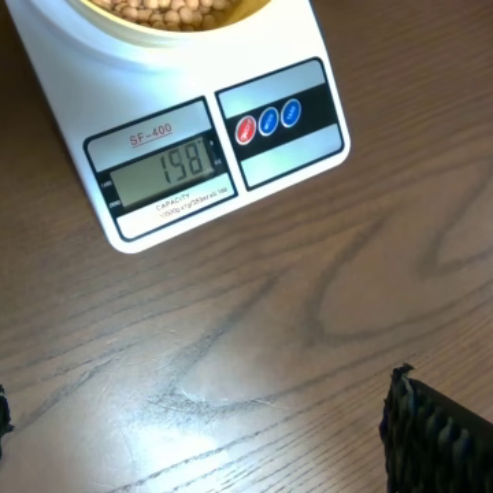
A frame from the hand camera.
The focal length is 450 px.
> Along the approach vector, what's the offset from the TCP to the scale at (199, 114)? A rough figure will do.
7 in
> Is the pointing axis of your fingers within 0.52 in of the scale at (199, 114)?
No
